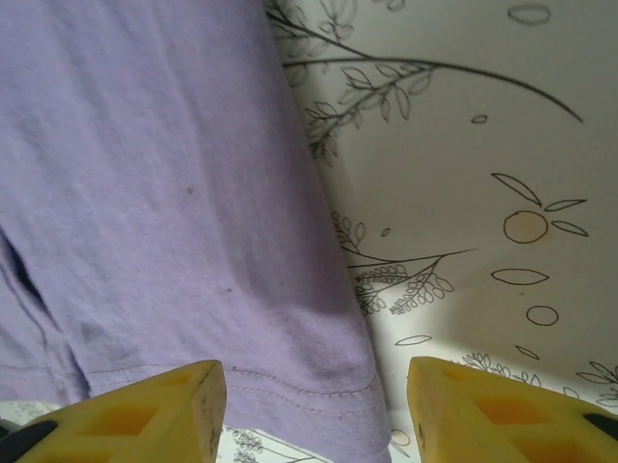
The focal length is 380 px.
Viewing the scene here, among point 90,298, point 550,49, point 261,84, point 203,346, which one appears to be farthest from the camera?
point 90,298

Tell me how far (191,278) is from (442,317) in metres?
0.083

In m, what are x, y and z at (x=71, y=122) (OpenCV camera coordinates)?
(-0.083, -0.038, 0.132)

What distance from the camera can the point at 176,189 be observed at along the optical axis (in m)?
0.121

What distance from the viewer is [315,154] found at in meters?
0.097

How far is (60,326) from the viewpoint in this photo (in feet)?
0.597

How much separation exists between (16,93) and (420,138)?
0.146 metres

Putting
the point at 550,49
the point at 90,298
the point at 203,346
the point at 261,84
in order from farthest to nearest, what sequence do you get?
the point at 90,298 > the point at 203,346 > the point at 261,84 > the point at 550,49

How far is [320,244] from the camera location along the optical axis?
10.1cm

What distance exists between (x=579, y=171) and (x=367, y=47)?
5.0 centimetres

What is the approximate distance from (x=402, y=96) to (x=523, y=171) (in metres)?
0.030

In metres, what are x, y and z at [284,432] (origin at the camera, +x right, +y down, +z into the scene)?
(-0.009, 0.072, 0.135)

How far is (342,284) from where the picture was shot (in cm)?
10.4

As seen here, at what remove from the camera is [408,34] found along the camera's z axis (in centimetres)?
7.7

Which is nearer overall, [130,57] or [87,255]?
[130,57]

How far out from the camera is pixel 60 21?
0.116m

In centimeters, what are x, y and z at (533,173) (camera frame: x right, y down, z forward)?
(4.6, -1.2, 7.7)

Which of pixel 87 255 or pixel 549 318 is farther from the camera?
pixel 87 255

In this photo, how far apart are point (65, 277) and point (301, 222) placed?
128 millimetres

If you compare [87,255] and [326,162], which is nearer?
[326,162]

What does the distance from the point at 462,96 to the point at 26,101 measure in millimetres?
149

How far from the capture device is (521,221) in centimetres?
8.1

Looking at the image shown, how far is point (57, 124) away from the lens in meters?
0.135
